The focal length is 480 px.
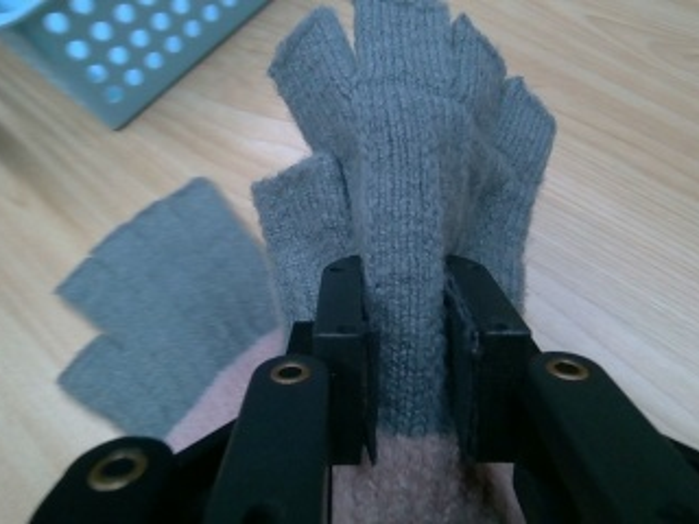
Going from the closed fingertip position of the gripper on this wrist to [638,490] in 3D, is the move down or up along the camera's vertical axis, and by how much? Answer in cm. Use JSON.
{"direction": "down", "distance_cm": 1.7}

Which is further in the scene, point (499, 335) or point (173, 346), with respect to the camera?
point (173, 346)

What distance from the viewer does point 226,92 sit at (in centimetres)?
28.6

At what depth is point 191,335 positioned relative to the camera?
0.720ft

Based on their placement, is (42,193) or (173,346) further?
(42,193)

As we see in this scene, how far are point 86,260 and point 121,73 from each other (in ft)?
0.345

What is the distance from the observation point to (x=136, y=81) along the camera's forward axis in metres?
0.271

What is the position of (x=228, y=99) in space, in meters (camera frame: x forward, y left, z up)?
(0.283, 0.072, 0.097)

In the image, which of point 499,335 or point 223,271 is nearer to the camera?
point 499,335

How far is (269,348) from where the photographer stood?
0.212 meters

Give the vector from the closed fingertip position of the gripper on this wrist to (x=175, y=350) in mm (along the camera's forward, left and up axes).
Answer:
(105, 91, -34)

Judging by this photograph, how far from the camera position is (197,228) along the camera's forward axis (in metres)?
0.244

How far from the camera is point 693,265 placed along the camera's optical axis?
20.9cm

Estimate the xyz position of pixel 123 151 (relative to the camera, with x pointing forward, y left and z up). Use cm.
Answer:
(27.8, 13.1, 6.4)

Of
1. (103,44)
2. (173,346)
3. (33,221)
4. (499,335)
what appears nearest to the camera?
(499,335)

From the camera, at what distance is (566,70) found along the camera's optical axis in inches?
10.30

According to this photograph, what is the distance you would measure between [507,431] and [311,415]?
0.034 metres

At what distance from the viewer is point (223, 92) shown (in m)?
0.286

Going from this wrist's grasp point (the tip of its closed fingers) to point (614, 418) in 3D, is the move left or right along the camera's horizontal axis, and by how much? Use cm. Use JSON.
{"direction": "right", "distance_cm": 2.2}

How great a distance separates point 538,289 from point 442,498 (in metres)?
0.149

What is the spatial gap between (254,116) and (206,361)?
5.62 inches

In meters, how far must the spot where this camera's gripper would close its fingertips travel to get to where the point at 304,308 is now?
0.034

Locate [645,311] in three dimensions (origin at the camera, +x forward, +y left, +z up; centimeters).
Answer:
(20.4, -13.0, -2.2)

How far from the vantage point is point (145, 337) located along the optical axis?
0.221 metres

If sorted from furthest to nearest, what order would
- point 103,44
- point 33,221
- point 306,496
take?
point 33,221, point 103,44, point 306,496

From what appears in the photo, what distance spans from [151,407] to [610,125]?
26.3 centimetres

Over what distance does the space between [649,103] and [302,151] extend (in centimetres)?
18.7
